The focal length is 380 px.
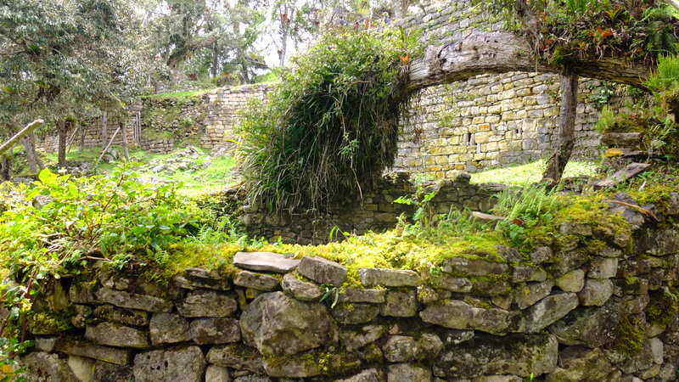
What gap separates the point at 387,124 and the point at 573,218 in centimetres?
261

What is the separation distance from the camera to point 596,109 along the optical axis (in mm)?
6598

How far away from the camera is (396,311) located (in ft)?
6.22

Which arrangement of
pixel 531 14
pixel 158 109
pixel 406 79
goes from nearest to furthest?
pixel 531 14 → pixel 406 79 → pixel 158 109

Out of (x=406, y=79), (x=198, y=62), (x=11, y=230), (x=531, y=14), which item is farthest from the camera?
(x=198, y=62)

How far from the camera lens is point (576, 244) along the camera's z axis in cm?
213

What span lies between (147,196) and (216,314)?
2.89 ft

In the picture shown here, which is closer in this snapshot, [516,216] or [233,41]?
[516,216]

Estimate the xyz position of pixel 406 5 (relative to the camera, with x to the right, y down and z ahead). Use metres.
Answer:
(2.28, -6.35, 13.00)

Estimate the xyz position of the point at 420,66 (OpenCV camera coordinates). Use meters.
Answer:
(0.90, -1.38, 4.22)

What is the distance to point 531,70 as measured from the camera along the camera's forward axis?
378 centimetres

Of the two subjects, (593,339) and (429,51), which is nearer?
(593,339)

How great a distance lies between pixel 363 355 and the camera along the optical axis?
6.11 feet

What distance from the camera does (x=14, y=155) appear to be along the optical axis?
41.9 feet

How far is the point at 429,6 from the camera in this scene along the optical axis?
898 cm

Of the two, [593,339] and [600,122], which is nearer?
[593,339]

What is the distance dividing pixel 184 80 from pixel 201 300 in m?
21.0

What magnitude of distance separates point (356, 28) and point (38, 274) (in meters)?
3.90

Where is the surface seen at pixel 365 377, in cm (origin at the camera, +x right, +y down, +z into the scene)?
(13, 90, 184)

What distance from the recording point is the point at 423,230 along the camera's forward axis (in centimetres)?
237

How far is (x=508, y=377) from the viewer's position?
6.38 ft

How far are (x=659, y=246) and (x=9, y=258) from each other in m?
3.88

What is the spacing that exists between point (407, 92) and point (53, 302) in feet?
12.5
